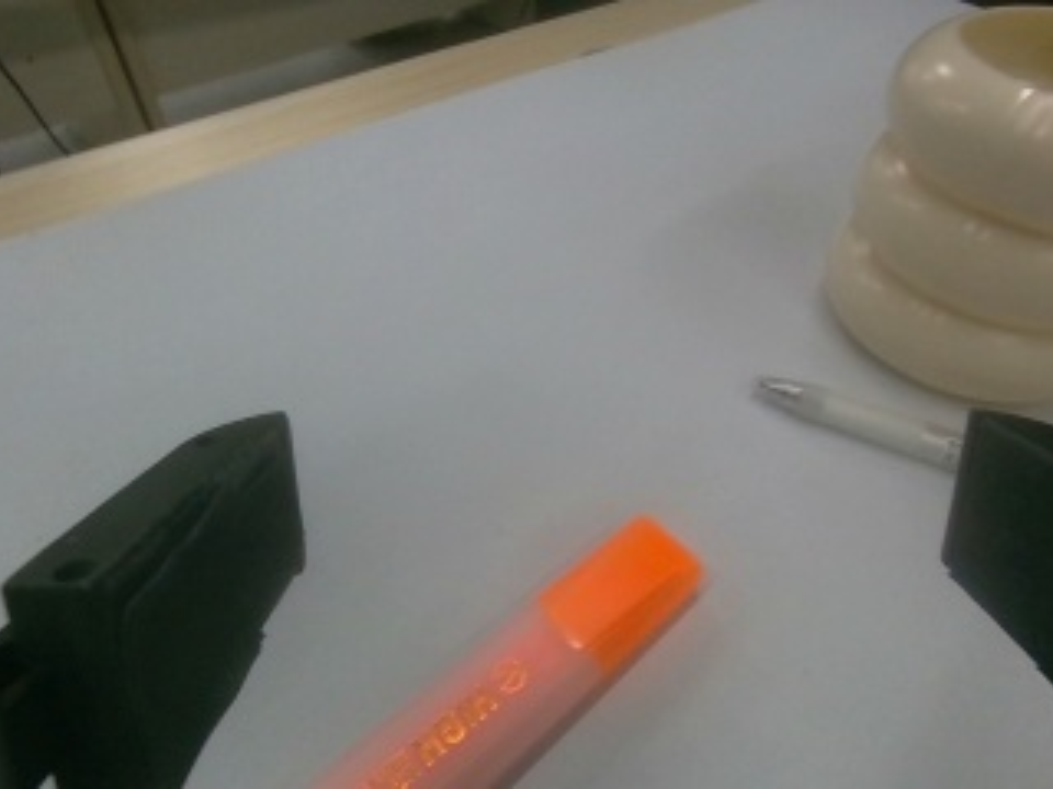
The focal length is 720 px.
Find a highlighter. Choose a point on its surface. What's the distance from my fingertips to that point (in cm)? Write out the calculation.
Where the fingertips would meet: at (613, 442), depth ≈ 11.4 cm
Highlighter: at (564, 655), depth ≈ 16.5 cm
Ahead = object depth - fingertip depth = 16.5 - 11.4 = 5.1 cm
Right of the fingertips ≈ -0.7 cm
Down from the fingertips ≈ 5.3 cm
Straight-line distance = √(ahead² + right² + down²) = √(5.1² + (-0.7)² + 5.3²) = 7.4 cm
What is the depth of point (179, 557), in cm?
6.7
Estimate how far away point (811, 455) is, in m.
0.224
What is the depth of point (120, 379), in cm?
23.6
